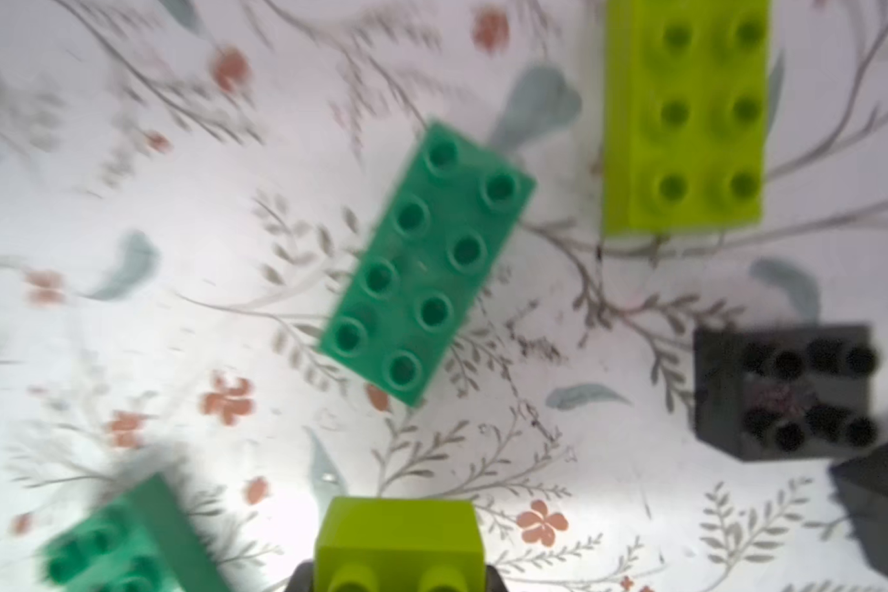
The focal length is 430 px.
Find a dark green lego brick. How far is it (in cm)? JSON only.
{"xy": [460, 198], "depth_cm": 11.1}
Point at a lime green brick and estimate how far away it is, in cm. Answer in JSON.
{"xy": [399, 551], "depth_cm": 7.8}
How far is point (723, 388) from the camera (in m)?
0.117
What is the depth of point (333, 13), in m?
0.129
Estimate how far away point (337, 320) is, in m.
0.112
